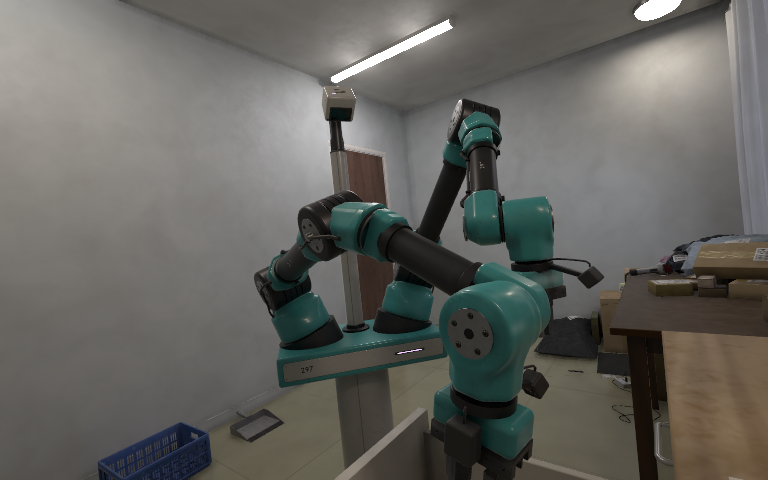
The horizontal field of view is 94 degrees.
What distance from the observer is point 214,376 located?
7.572 ft

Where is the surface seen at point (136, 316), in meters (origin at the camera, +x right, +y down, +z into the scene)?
(-1.376, 0.425, 1.989)

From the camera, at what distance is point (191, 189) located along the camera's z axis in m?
2.279

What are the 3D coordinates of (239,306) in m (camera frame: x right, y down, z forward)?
(-1.002, 0.461, 2.481)

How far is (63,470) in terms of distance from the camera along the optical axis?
1.705 meters

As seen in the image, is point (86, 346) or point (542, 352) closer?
point (86, 346)

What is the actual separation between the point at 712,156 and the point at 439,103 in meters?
2.481

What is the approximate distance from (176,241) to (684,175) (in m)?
3.754

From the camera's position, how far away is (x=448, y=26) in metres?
2.510

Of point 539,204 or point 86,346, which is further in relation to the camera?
point 86,346

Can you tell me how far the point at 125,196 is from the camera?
1989 millimetres

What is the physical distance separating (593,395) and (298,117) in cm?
296.3

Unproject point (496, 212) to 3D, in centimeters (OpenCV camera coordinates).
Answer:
(19.5, -4.8, 61.9)

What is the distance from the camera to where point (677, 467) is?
36.9 centimetres

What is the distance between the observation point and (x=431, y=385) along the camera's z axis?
2.604 m

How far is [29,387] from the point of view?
1635 mm

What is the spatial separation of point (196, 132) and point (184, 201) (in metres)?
0.469

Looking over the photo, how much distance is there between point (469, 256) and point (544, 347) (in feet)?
4.232

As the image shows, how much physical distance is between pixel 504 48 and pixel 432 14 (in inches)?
35.62

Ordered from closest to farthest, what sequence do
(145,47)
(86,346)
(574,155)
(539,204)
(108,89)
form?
(539,204) → (86,346) → (108,89) → (145,47) → (574,155)

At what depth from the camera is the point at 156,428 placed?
2.026m

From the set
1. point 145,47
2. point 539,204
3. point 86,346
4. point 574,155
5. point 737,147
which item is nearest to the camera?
point 539,204

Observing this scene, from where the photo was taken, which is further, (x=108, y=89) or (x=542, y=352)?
(x=542, y=352)
